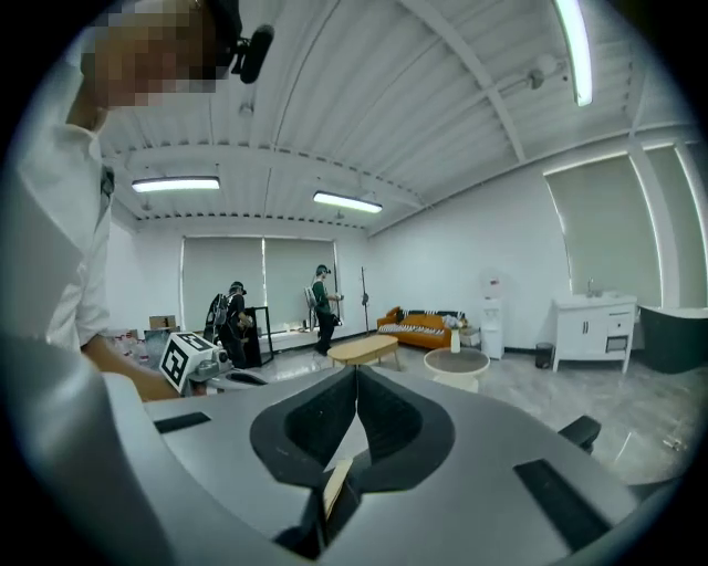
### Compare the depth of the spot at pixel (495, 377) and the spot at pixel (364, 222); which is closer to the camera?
spot at pixel (495, 377)

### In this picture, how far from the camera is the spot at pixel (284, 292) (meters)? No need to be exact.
3.7

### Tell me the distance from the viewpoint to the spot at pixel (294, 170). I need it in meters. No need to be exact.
1.8

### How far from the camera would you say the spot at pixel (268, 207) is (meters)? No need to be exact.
2.9

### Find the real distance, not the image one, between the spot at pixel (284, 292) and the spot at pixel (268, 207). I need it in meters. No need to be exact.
1.9

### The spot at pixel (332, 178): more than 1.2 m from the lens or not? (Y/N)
Y

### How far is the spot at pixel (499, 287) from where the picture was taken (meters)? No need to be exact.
2.0

